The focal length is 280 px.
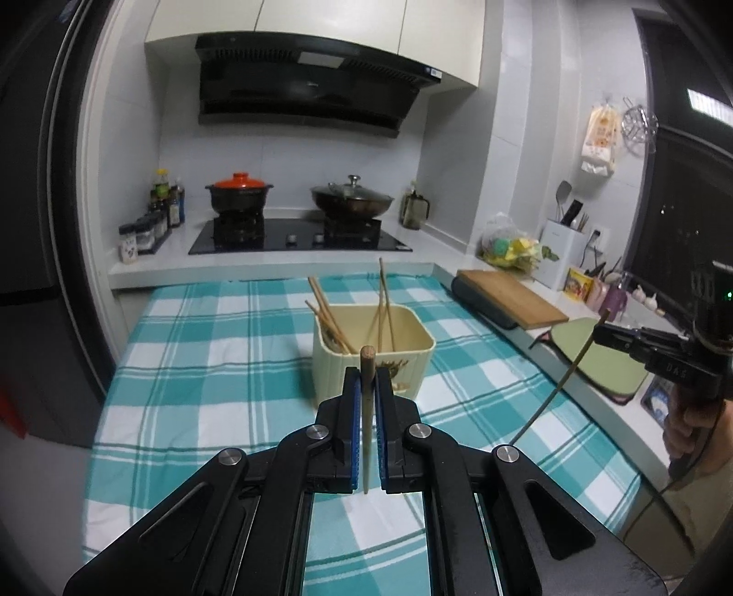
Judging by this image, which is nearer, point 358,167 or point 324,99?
point 324,99

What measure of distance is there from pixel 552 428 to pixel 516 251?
676 millimetres

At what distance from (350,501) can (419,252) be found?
0.86 metres

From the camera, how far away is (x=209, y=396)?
0.38 m

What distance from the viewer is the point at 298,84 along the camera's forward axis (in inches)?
31.66

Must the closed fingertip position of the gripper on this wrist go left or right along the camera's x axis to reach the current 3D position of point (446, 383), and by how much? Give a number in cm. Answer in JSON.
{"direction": "right", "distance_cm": 15.3}

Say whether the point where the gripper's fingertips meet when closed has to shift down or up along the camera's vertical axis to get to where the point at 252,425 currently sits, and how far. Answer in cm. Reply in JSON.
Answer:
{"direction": "down", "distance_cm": 13.7}

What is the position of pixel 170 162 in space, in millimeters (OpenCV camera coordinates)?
(-830, -606, 888)

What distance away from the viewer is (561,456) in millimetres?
339

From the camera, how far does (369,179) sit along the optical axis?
1.28m

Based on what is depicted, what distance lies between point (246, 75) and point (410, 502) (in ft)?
4.07

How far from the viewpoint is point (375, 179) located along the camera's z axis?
1.29 meters

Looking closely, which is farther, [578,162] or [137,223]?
[578,162]

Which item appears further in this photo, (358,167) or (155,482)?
(358,167)

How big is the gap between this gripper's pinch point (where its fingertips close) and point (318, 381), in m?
0.28

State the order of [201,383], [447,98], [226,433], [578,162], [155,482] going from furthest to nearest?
[447,98], [578,162], [201,383], [226,433], [155,482]

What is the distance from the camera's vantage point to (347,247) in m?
0.91

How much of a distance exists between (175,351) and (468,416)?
540 mm

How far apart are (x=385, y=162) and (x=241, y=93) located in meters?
0.75

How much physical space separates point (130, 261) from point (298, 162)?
2.685 ft

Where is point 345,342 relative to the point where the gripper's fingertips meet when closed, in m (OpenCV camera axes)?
(-0.028, 0.022, 0.282)

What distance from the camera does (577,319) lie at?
2.154 ft

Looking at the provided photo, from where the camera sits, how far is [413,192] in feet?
4.16

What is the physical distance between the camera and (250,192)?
825 millimetres

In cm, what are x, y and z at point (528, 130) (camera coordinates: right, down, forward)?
(67.6, -71.0, 85.4)

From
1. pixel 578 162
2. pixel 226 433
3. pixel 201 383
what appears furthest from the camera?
pixel 578 162

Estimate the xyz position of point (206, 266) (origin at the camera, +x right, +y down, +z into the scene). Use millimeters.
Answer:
(-414, -97, 657)
